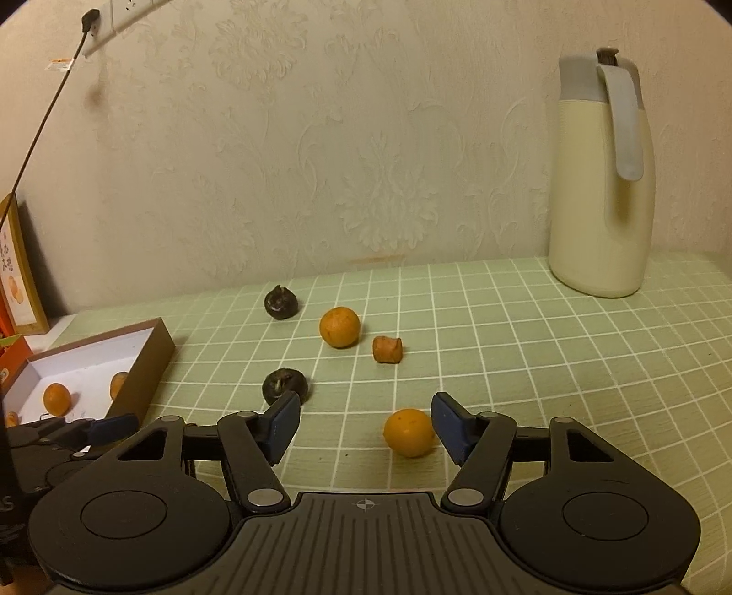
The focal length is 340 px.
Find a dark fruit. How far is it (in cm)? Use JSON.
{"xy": [280, 302], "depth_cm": 39.1}
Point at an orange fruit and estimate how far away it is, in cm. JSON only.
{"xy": [407, 428], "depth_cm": 20.9}
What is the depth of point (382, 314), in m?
0.373
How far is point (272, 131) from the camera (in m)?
0.394
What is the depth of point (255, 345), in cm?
36.2
